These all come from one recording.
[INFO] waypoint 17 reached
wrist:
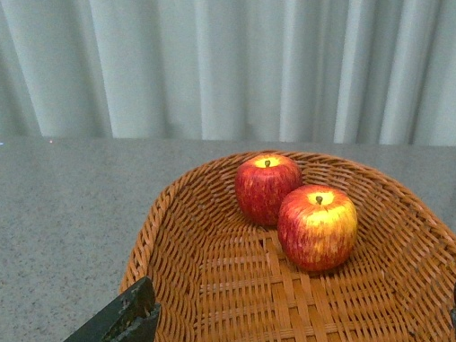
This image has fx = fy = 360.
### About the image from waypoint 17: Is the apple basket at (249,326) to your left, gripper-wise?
yes

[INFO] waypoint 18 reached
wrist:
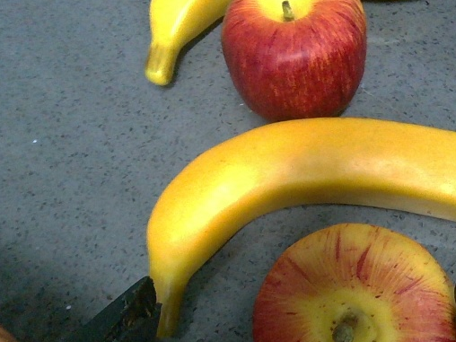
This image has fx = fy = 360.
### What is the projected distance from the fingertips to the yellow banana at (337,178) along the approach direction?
2.3in

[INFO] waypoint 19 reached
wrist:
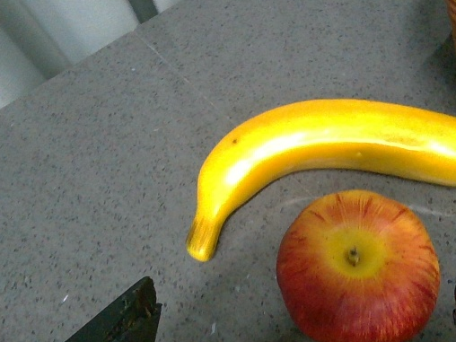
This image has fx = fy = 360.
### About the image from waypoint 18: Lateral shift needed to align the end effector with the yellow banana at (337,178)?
right 0.8in

